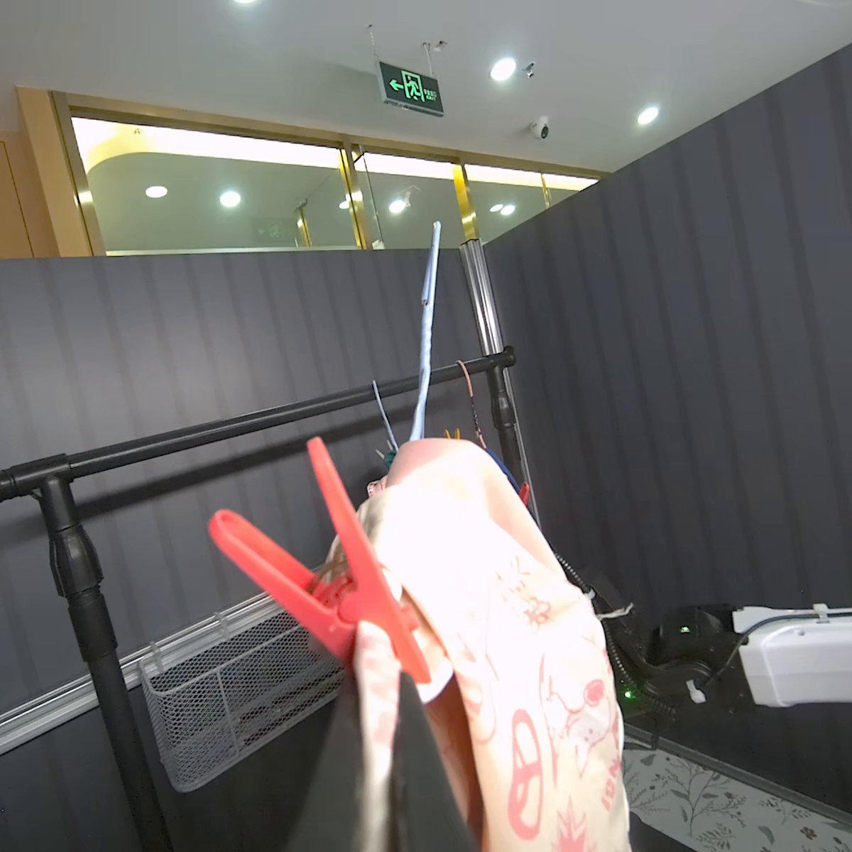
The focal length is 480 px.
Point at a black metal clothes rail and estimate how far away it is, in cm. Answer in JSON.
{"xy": [40, 477], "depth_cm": 37.5}
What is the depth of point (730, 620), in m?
0.43
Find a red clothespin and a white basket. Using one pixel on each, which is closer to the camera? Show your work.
Red clothespin: pixel (325, 608), depth ~ 10.0 cm
White basket: pixel (240, 676), depth ~ 59.2 cm
Compare the depths: 10.0 < 59.2
Closer to the camera: red clothespin
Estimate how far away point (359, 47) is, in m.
2.01
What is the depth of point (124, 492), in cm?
60.3
